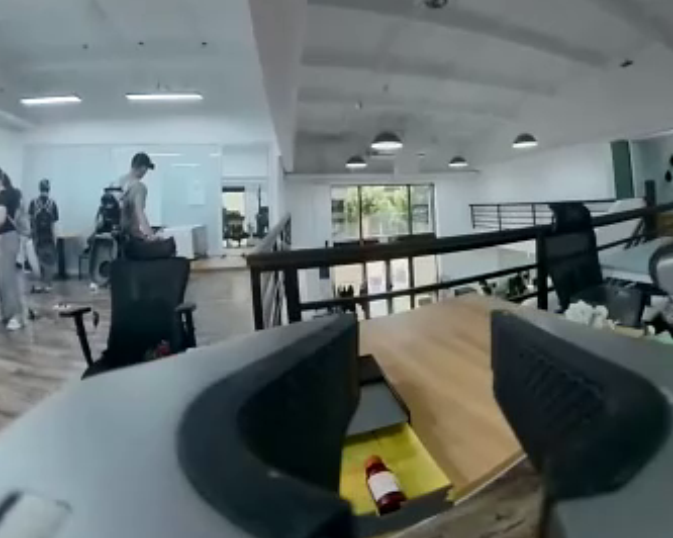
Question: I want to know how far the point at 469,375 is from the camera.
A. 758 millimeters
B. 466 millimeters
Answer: A

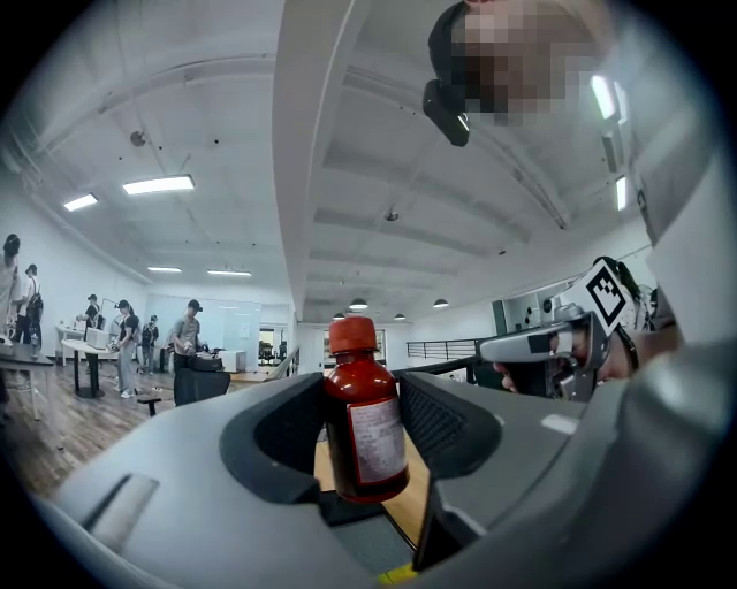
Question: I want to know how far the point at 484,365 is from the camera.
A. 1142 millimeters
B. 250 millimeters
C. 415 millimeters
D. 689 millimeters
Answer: A

